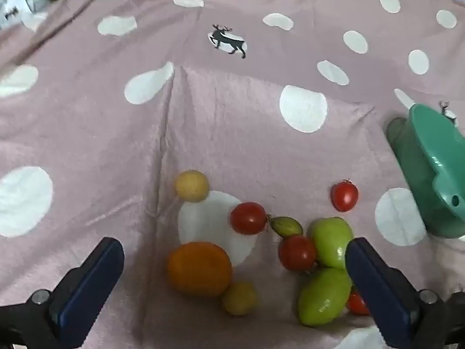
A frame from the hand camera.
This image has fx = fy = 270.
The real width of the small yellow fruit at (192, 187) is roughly 0.029 metres.
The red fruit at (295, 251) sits 0.198 metres from the camera.
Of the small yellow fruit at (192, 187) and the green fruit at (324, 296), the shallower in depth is the green fruit.
